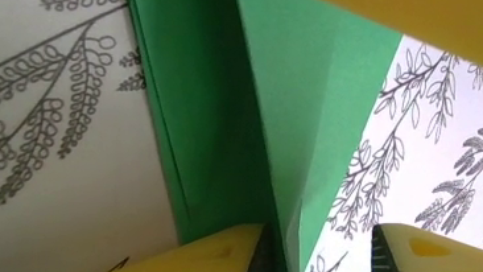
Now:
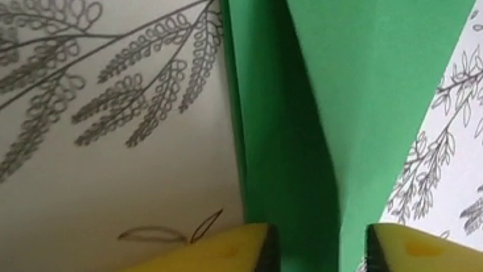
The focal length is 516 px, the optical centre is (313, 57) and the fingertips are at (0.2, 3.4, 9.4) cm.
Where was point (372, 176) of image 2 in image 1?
[313, 193]
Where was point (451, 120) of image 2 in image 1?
[398, 124]
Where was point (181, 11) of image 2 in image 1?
[49, 41]
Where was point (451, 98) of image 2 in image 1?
[397, 100]
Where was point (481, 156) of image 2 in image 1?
[434, 156]
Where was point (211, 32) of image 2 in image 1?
[92, 62]
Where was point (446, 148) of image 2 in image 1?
[394, 153]
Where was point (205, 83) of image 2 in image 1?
[90, 121]
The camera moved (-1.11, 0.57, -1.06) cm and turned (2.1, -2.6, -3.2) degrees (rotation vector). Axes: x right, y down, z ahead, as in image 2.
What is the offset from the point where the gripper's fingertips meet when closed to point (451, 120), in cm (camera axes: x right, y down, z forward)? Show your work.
In image 1: (398, 124)
Lens distortion: small
Corrected for the turn = (398, 124) rotated by (-2.1, 2.6, 3.2) degrees = (418, 149)
Shift in x = 418 - 451 = -33 px
Pixels from centre = 418 - 313 = 105 px
Depth = (focal length × move right - pixels from centre × move ahead) / shift = (516 × (-1.11) - 105 × (-1.06)) / (-33) = (-572.76 - (-111.3)) / (-33) = -461.46 / (-33) = 14.0 cm
Right of the camera = (x - centre x) × depth / focal length = (451 - 313) × 14.0 / 516 = 3.7 cm
Down from the camera = (y - centre y) × depth / focal length = (120 - 57) × 14.0 / 516 = 1.7 cm
Offset = (right, down, depth) - fingertips = (3.7, 1.7, 14.0) - (0.2, 3.4, 9.4) = (3.5, -1.7, 4.6) cm
Would the fingertips close on that exact spot? no
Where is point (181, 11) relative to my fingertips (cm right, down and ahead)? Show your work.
In image 1: (49, 41)
Lens distortion: small
Corrected for the turn = (49, 41) rotated by (-2.1, 2.6, 3.2) degrees = (79, 46)
Shift in x = 79 - 181 = -102 px
Pixels from centre = 79 - 313 = -234 px
Depth = (focal length × move right - pixels from centre × move ahead) / shift = (516 × (-1.11) - (-234) × (-1.06)) / (-102) = (-572.76 - 248.04) / (-102) = -820.8 / (-102) = 8.0 cm
Right of the camera = (x - centre x) × depth / focal length = (181 - 313) × 8.0 / 516 = -2.0 cm
Down from the camera = (y - centre y) × depth / focal length = (11 - 57) × 8.0 / 516 = -0.7 cm
Offset = (right, down, depth) - fingertips = (-2.0, -0.7, 8.0) - (0.2, 3.4, 9.4) = (-2.2, -4.1, -1.4) cm
Would the fingertips close on that exact spot? no
